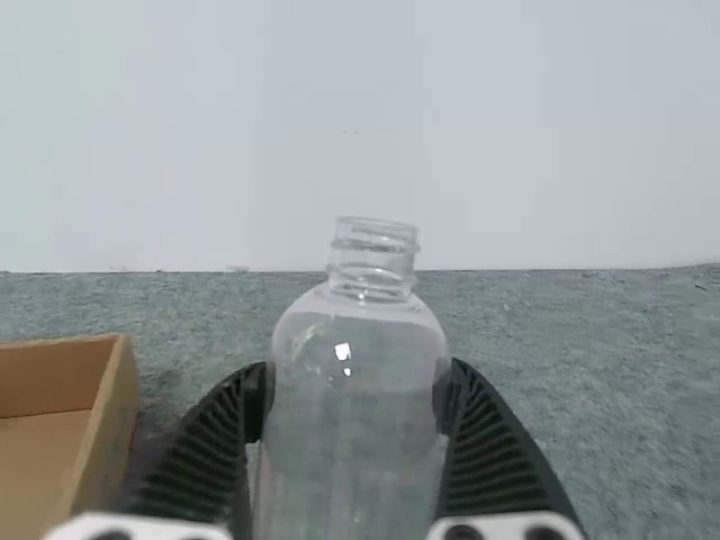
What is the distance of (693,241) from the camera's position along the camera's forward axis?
1.390ft

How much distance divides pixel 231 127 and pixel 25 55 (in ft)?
0.428

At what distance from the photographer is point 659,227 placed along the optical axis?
0.416 metres

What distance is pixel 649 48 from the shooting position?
1.148 ft

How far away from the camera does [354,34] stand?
1.072ft

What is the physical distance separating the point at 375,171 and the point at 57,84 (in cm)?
21.5

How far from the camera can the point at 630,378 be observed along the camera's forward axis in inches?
11.99

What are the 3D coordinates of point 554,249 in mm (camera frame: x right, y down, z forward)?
(162, -16, 416)

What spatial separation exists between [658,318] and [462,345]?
141mm

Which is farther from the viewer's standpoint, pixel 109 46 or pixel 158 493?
pixel 109 46

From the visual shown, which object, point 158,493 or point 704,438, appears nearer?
point 158,493

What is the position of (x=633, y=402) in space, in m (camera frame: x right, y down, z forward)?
(0.157, 0.075, 0.289)

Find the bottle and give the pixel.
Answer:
(361, 348)

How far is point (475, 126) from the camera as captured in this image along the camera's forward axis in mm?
364

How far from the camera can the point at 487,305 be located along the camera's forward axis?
0.364m

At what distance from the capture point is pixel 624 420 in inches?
10.99

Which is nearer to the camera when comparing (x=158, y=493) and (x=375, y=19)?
(x=158, y=493)

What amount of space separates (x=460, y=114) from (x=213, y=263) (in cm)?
21.7
